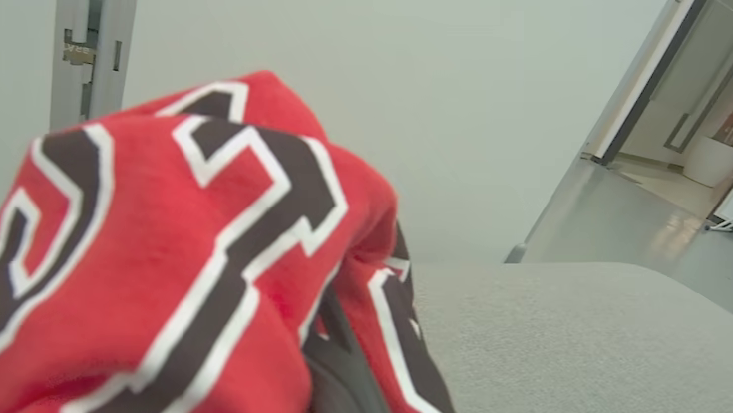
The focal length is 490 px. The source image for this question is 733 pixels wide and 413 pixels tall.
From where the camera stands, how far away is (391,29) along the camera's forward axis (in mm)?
758

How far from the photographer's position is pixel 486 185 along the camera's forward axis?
3.565 ft

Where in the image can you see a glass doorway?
(711,59)

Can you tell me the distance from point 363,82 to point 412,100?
0.359 feet

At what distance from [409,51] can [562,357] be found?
0.492m

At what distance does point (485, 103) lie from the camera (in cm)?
95.5

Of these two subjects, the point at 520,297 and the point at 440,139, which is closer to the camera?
the point at 520,297

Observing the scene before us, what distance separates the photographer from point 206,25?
23.75 inches

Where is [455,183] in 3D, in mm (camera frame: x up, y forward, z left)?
(45, 1029, -170)

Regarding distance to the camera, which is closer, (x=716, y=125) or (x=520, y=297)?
(x=520, y=297)

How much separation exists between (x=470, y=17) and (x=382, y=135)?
0.729ft

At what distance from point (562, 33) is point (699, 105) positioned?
169.20 inches

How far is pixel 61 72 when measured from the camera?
0.531m

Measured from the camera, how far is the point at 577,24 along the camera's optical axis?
97.8cm

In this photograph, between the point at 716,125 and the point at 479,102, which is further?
the point at 716,125

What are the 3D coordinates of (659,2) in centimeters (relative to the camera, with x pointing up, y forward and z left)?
(38.7, 106.7, -54.9)

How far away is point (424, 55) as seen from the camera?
819mm

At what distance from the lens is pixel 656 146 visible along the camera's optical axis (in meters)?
4.743
